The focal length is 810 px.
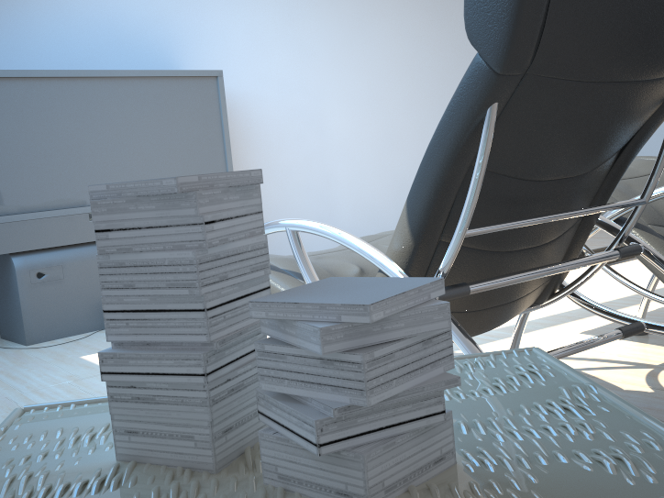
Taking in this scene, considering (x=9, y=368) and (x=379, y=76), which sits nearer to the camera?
(x=9, y=368)

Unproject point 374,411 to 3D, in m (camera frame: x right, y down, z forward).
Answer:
(0.04, 0.14, 0.70)

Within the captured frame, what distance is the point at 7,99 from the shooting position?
4240mm

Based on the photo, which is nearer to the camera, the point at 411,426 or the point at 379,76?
the point at 411,426

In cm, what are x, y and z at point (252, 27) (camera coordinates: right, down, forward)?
(-55, -155, 567)

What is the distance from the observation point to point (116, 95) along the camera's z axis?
4638mm

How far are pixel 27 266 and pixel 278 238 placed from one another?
1988 mm

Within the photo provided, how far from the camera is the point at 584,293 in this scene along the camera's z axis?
4248mm

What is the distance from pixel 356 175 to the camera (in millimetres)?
6242

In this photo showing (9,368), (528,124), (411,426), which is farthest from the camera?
(9,368)

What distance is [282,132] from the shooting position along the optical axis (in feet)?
19.2

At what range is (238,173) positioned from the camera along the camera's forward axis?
0.85 m

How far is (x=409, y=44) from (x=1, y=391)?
4.36 m

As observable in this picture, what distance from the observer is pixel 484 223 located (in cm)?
180

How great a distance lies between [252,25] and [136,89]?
1.29m

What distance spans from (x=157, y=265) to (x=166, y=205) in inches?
2.4

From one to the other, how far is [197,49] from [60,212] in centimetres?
163

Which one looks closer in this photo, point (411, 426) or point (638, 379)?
point (411, 426)

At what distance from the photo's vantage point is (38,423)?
3.34ft

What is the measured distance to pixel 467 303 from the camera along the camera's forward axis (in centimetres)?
196

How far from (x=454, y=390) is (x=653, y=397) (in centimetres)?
171

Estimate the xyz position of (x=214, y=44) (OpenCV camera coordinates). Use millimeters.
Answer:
(-799, -1386, 5502)

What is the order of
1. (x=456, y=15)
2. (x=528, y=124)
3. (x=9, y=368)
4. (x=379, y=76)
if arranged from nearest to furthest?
(x=528, y=124) → (x=9, y=368) → (x=379, y=76) → (x=456, y=15)
